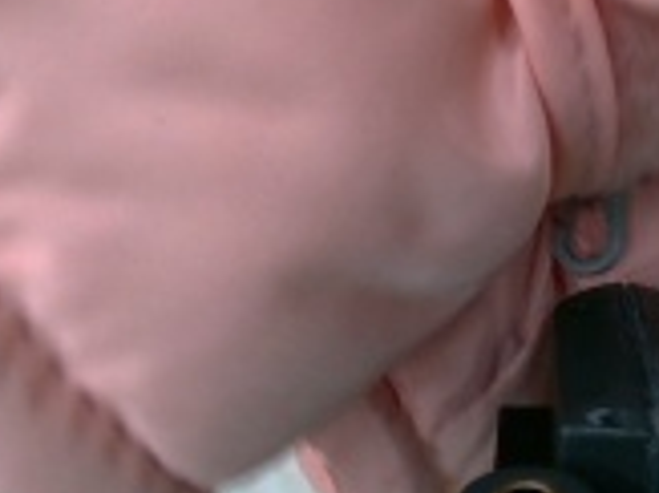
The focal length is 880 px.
the glove at pixel (183, 111) depth from viewpoint ... 0.073 m
the surface at (398, 119) depth from viewpoint ... 0.089 m
the surface at (361, 115) depth from viewpoint ... 0.083 m
the surface at (652, 147) depth from viewpoint ... 0.101 m
the surface at (236, 430) depth from viewpoint ... 0.079 m
the surface at (434, 212) depth from viewpoint ... 0.092 m
